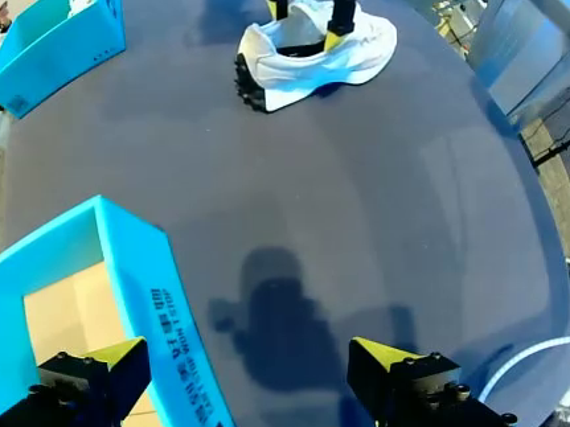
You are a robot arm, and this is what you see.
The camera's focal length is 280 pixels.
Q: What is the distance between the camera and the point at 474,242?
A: Looks like 0.335 metres.
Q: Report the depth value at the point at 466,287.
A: That's 0.318 metres.
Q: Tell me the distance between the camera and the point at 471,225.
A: Maybe 0.342 metres.
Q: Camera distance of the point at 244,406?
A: 0.270 metres or so.
